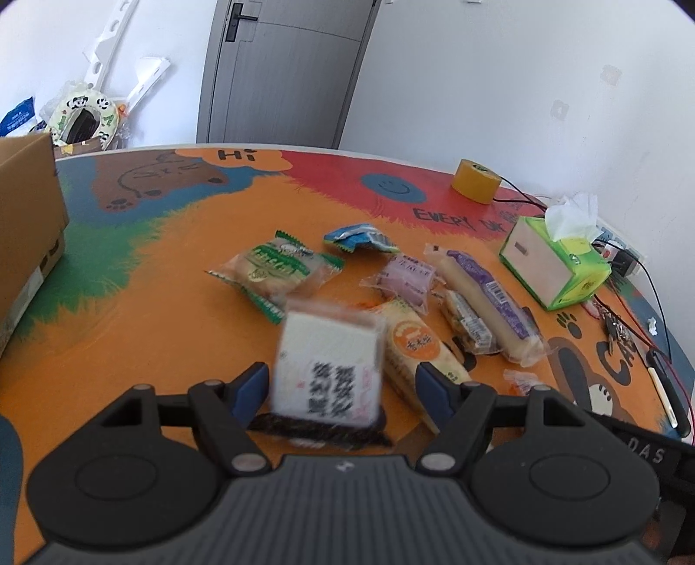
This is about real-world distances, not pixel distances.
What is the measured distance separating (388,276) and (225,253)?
124 millimetres

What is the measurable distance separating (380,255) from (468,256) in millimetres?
77

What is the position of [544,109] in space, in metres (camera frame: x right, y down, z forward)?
(0.555, -0.506, 0.665)

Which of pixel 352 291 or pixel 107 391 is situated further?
pixel 352 291

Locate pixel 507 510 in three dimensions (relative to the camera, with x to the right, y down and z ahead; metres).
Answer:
(0.029, 0.039, 0.042)

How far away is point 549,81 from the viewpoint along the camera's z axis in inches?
24.42

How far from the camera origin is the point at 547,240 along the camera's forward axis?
0.282m

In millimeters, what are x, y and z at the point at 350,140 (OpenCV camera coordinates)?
(37, -867, 1720)

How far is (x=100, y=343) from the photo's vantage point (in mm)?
148

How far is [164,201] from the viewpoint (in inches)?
10.67

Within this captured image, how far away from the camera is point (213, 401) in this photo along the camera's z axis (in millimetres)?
86

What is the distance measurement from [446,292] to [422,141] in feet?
3.721

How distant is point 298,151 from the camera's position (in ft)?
1.474

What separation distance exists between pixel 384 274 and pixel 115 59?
1804 mm

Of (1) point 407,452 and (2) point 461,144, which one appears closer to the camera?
(1) point 407,452

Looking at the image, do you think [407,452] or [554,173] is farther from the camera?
[554,173]

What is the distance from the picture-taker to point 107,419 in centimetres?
6.7

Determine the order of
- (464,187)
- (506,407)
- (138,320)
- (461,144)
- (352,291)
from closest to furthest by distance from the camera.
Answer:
(506,407), (138,320), (352,291), (464,187), (461,144)

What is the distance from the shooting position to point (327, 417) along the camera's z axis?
124 mm

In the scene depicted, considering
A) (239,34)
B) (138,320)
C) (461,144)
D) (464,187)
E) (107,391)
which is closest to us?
(107,391)

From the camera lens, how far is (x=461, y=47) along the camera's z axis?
34.60 inches

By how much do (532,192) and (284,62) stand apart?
142.5 cm

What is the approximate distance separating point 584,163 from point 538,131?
6.84 inches
